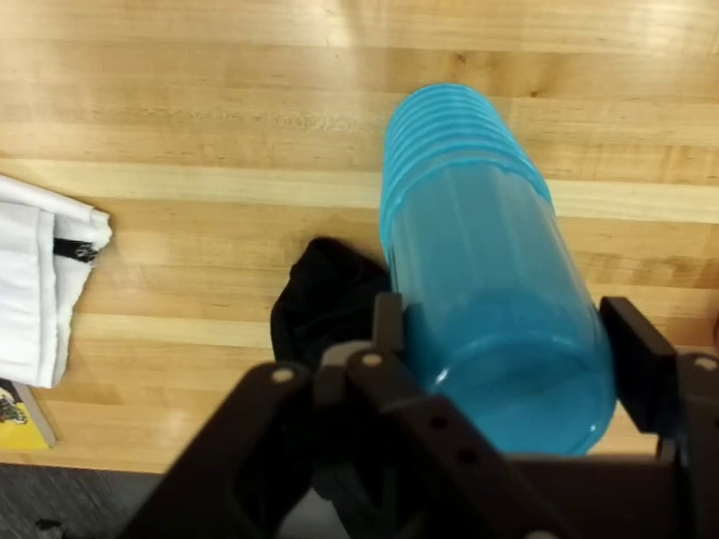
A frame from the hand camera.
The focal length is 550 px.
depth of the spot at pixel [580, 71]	30.6cm
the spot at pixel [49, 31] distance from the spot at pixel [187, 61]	8.2cm
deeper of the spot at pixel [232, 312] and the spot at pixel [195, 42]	the spot at pixel [232, 312]
